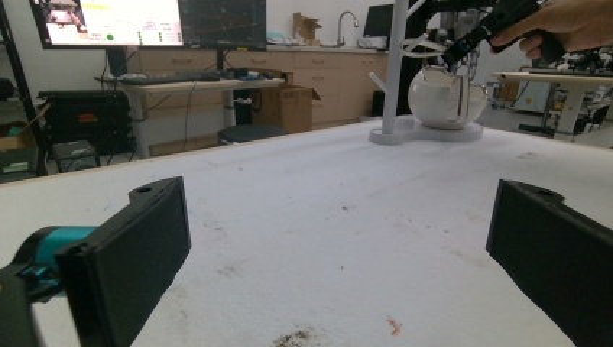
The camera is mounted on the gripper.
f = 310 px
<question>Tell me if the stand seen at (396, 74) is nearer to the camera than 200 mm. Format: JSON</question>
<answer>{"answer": false}</answer>
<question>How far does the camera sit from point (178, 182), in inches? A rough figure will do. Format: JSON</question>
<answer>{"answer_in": 3}</answer>
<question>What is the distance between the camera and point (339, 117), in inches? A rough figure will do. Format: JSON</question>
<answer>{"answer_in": 132}</answer>
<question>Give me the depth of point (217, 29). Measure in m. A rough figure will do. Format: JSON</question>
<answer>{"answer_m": 1.76}</answer>
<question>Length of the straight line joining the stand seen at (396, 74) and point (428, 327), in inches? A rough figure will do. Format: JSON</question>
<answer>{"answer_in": 16}</answer>
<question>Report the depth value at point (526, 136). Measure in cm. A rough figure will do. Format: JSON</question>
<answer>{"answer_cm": 58}</answer>
